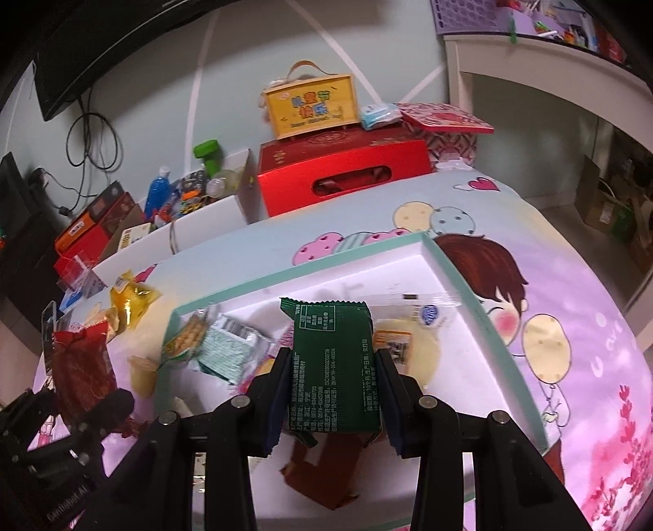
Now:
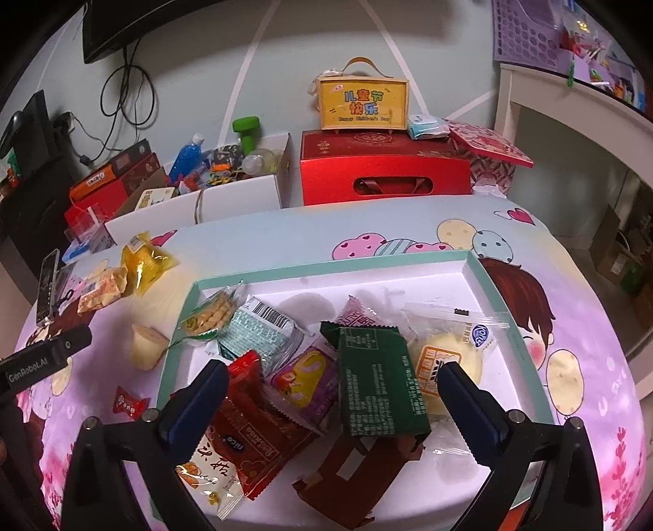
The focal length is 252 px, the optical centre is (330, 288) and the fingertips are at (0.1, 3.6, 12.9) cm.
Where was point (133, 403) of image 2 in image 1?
[137, 426]
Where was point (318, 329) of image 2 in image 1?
[283, 334]
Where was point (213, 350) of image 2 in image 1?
[195, 368]
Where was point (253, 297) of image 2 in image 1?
[222, 315]
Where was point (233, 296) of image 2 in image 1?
[207, 317]
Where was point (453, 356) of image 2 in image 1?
[402, 336]
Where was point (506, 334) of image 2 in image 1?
[467, 309]
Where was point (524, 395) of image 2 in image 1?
[496, 369]
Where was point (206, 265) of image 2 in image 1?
[185, 292]
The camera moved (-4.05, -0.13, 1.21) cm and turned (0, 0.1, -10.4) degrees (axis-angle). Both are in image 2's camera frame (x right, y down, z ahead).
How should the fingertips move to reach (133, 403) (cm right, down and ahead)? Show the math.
Match in image 1: (137, 426)
Lens distortion: too large to triangulate
Depth ≈ 16.0 cm
Right of the camera ≈ -18.2 cm
Down from the camera ≈ 10.6 cm
Offset = (right, down, depth) - fingertips = (-18.2, 10.6, 16.0) - (0.1, 3.6, 12.9) = (-18.3, 7.0, 3.1) cm
Between the fingers? no
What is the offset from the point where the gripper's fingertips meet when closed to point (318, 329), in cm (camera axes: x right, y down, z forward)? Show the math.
Match in image 1: (283, 334)
Lens distortion: small
Corrected for the turn = (283, 334) rotated by (0, -0.1, 10.4) degrees = (275, 325)
Disparity in x = 275 - 318 = -43 px
Pixels from centre = 275 - 330 = -55 px
Depth = (focal length · move right - pixels from centre · move ahead) / disparity = (252 · (-4.05) - (-55) · 1.21) / (-43) = (-1020.6 - (-66.55)) / (-43) = -954.05 / (-43) = 22.2 cm
Right of the camera = (x - centre x) · depth / focal length = (318 - 330) · 22.2 / 252 = -1.1 cm
Down from the camera = (y - centre y) · depth / focal length = (329 - 288) · 22.2 / 252 = 3.6 cm
Offset = (right, down, depth) - fingertips = (-1.1, 3.6, 22.2) - (0.1, 3.6, 12.9) = (-1.2, 0.0, 9.3) cm
Between the fingers? no
